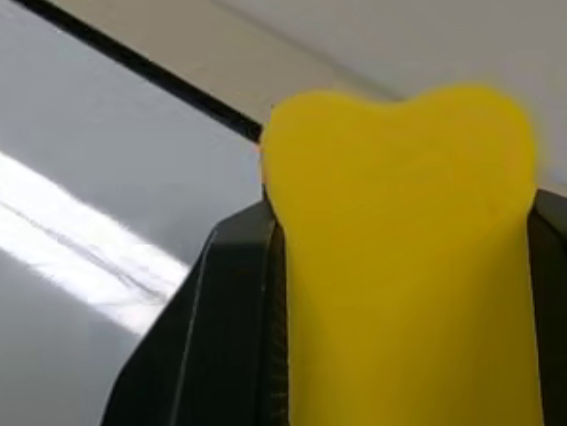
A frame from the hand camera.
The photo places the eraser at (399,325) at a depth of 8.4 centimeters.
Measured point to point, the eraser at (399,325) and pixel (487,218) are 1.6 centimeters apart.
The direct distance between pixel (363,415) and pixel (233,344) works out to 2.2 centimeters.
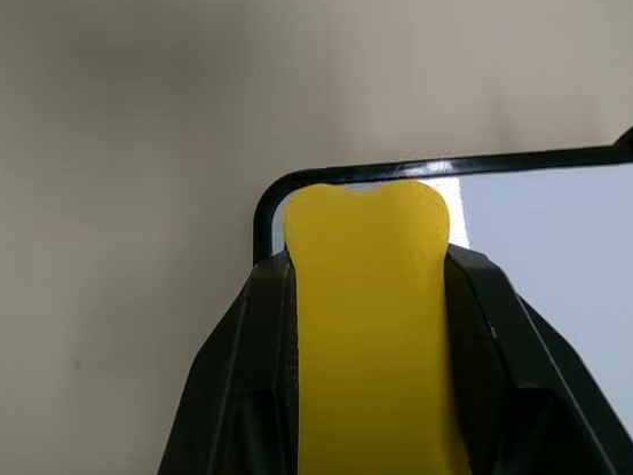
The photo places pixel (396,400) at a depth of 8.0 centimeters.
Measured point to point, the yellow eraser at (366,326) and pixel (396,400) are 1.4 centimeters apart.
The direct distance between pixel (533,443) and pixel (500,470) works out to 0.8 centimeters.
